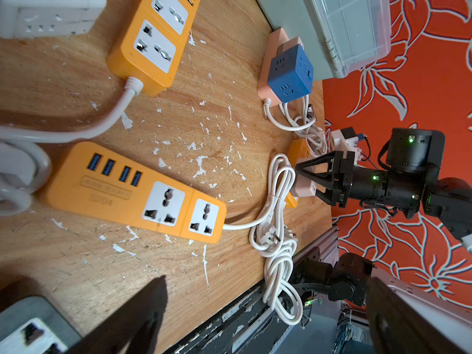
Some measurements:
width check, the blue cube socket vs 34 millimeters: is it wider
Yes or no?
Yes
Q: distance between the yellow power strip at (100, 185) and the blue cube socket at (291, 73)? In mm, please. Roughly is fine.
292 millimeters
